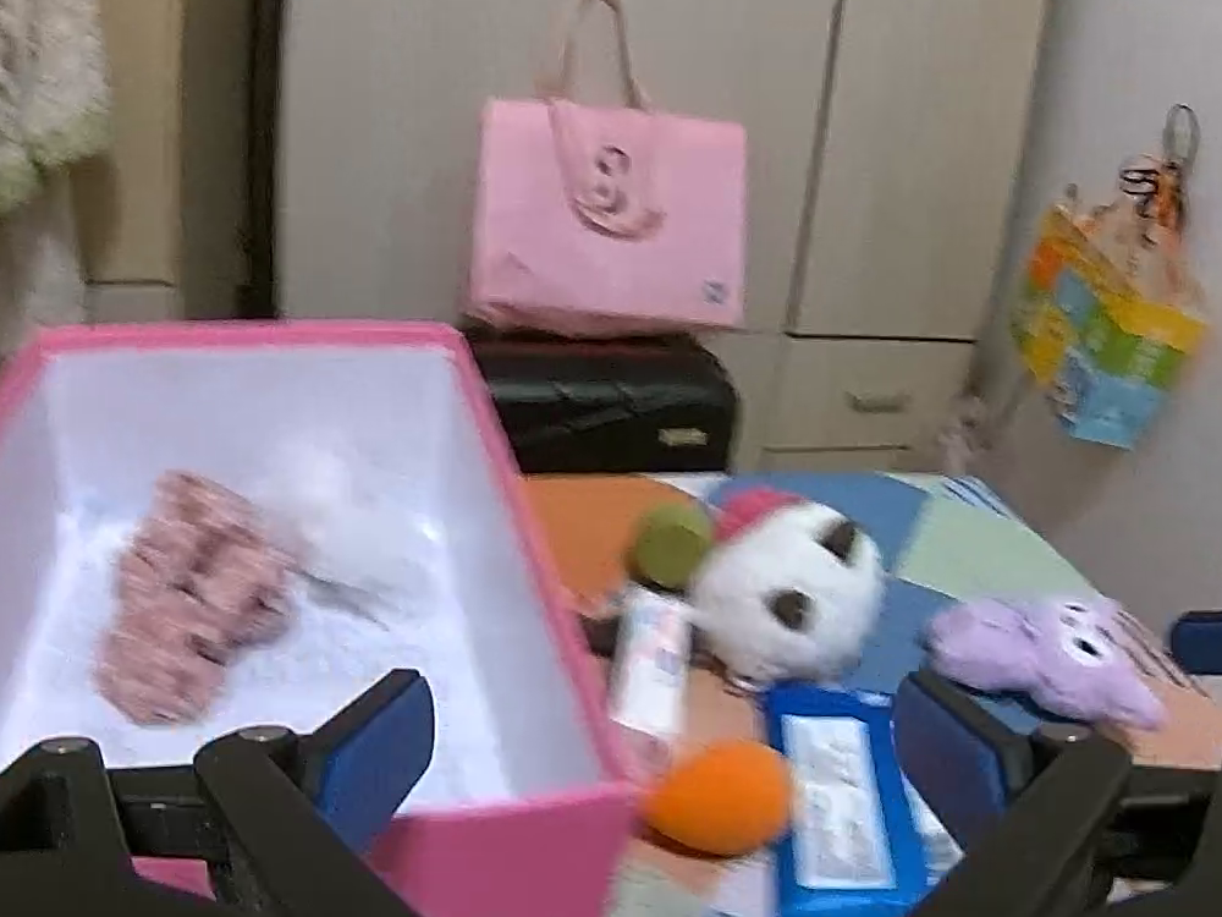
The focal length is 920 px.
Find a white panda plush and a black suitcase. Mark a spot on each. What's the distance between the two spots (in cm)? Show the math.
White panda plush: at (783, 597), depth ≈ 36.0 cm
Black suitcase: at (642, 404), depth ≈ 102.3 cm
Offset in the image plane ≈ 14.2 cm
Depth offset = 102.3 − 36.0 = 66.3 cm
Total distance = √(offset in the image plane² + depth offset²) = √(14.2² + 66.3²) = 67.8 cm
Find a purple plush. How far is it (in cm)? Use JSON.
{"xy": [1056, 653], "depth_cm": 37.5}
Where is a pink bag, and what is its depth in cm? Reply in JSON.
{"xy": [607, 217], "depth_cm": 102.3}
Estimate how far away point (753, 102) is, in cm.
111.5
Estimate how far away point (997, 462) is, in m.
1.369
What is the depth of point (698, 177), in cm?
104.3
